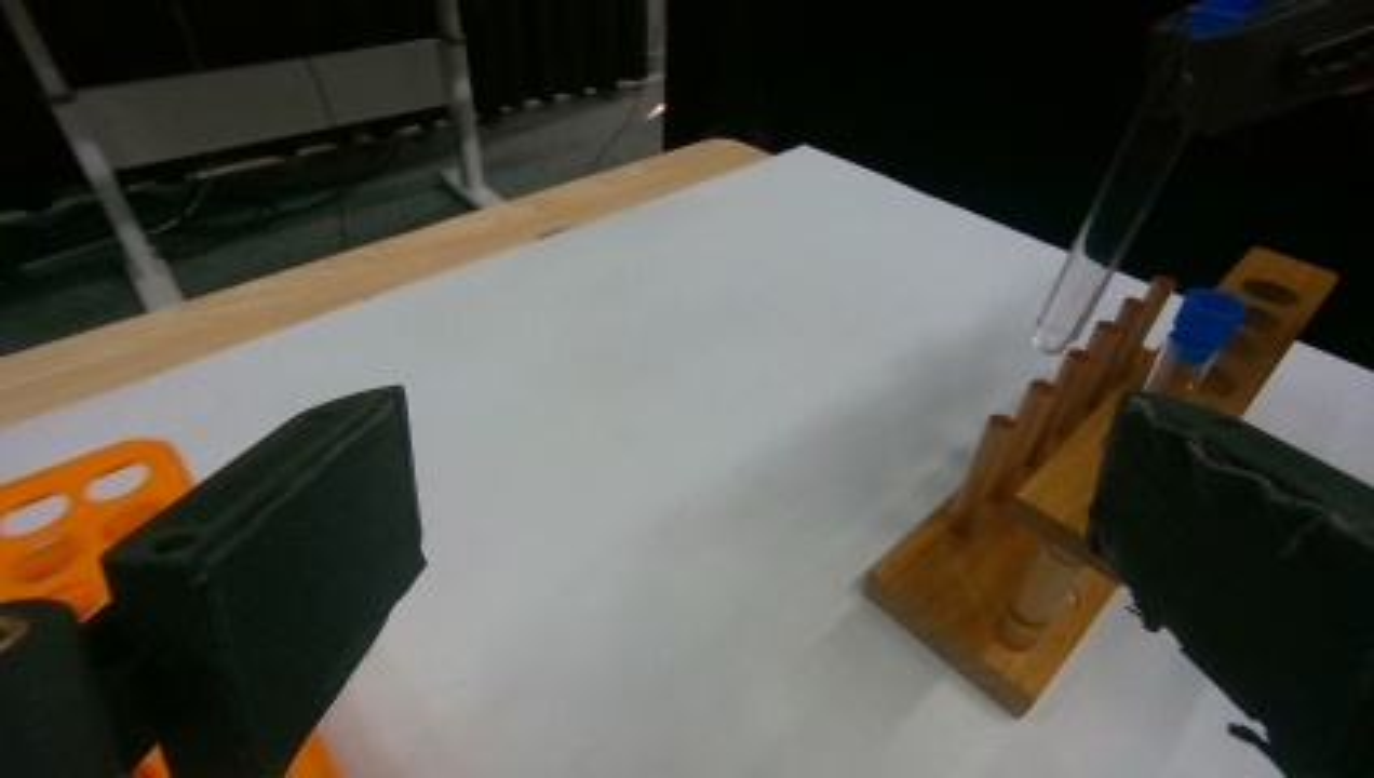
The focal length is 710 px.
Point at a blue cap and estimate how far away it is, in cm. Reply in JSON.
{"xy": [1210, 316], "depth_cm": 20.8}
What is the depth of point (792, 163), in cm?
59.7
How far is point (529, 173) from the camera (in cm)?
202.3
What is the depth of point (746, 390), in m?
0.364
